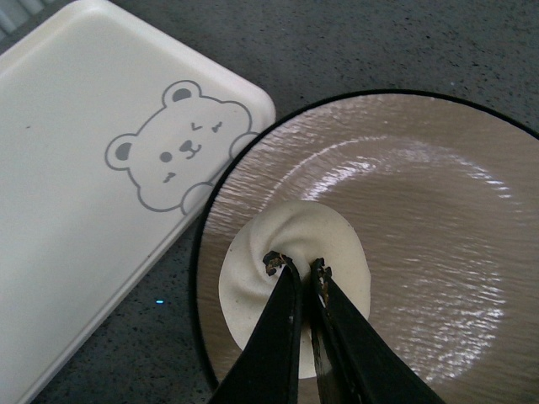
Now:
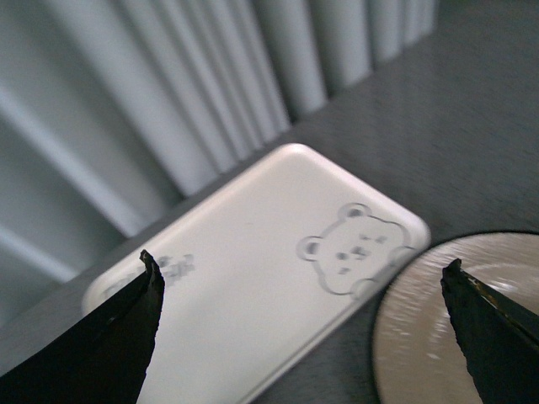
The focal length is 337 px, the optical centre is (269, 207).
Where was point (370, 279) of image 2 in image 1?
[204, 183]
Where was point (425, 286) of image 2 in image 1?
[266, 182]
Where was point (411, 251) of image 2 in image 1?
[252, 136]
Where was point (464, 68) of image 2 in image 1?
out of view
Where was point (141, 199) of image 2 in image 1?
out of view
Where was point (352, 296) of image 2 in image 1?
[180, 210]
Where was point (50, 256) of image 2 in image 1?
out of view
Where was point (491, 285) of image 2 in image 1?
[348, 168]
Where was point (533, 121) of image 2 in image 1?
out of view
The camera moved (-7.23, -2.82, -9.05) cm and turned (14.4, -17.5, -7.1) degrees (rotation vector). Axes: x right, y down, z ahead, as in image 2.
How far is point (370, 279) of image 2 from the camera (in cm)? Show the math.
In image 1: (204, 183)
Lens distortion: small
With the camera's turn undone = (204, 183) rotated by (-14.4, 17.5, 7.1) degrees = (306, 267)
Shift in x = 306 - 370 = -64 px
Pixels from centre = 306 - 269 = 37 px
Depth = (focal length * move right - pixels from centre * move ahead) / shift = (337 * (-7.23) - 37 * (-9.05)) / (-64) = (-2436.51 - (-334.85)) / (-64) = -2101.66 / (-64) = 32.8 cm
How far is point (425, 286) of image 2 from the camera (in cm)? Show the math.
In image 1: (266, 182)
Lens distortion: small
With the camera's turn undone = (266, 182) rotated by (-14.4, 17.5, 7.1) degrees = (371, 275)
Shift in x = 371 - 425 = -54 px
Pixels from centre = 371 - 269 = 102 px
Depth = (focal length * move right - pixels from centre * move ahead) / shift = (337 * (-7.23) - 102 * (-9.05)) / (-54) = (-2436.51 - (-923.1)) / (-54) = -1513.41 / (-54) = 28.0 cm
